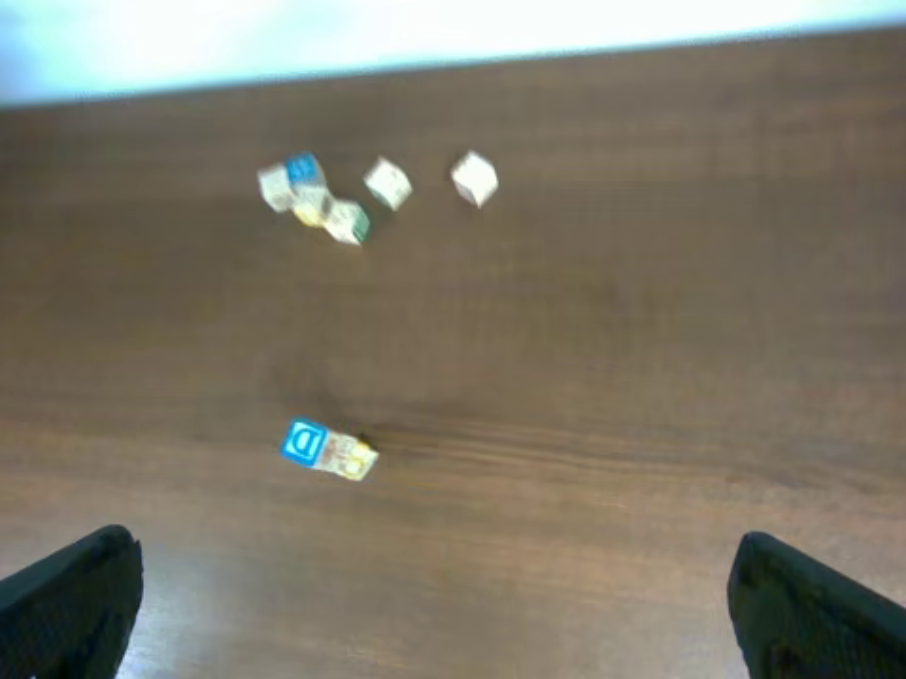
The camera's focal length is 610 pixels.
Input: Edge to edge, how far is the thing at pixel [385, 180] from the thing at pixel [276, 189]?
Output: approx. 8 cm
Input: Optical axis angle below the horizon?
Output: approx. 69 deg
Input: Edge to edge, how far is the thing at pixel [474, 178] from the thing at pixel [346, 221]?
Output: approx. 9 cm
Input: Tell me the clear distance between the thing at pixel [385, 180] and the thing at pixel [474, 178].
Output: approx. 5 cm
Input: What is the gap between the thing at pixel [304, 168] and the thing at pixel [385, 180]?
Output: approx. 5 cm
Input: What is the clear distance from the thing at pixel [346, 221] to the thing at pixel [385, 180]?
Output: approx. 2 cm
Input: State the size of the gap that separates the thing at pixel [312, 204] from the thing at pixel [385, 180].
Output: approx. 4 cm
